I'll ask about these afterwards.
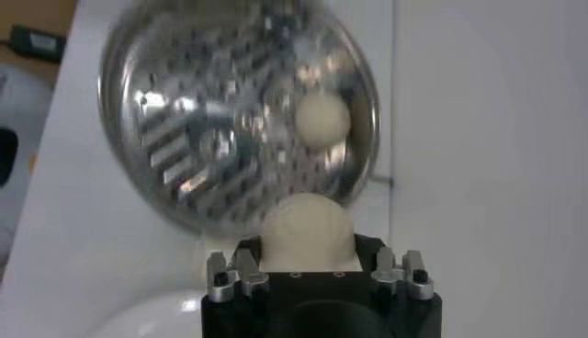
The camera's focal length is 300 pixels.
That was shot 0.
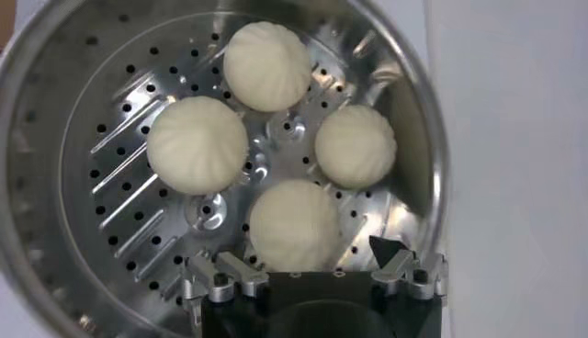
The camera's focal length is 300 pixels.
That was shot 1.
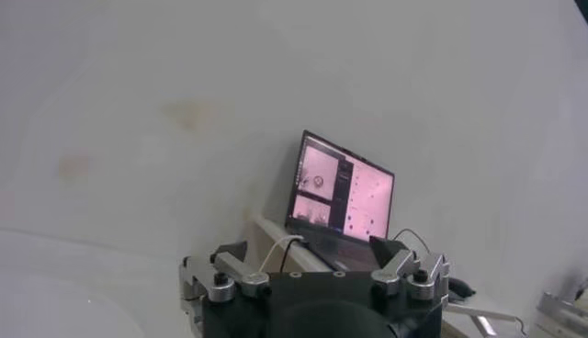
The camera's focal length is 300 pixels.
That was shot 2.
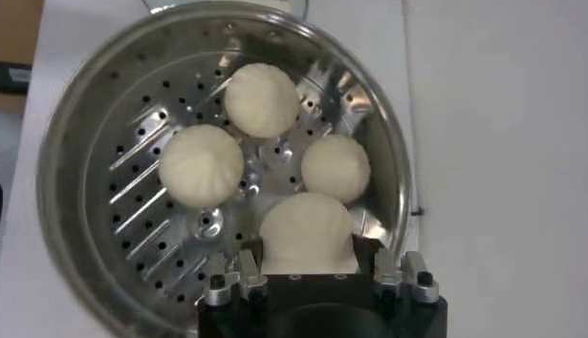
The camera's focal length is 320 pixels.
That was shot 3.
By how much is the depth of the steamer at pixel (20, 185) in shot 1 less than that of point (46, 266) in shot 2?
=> 302 millimeters
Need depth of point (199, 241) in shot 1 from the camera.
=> 244 millimeters
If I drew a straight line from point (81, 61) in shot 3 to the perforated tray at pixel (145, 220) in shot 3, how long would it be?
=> 297 millimeters
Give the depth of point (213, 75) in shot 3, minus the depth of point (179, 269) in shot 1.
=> 97 millimeters
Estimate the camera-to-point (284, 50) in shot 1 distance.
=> 238 millimeters
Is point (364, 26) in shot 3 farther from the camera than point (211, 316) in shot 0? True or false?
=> True
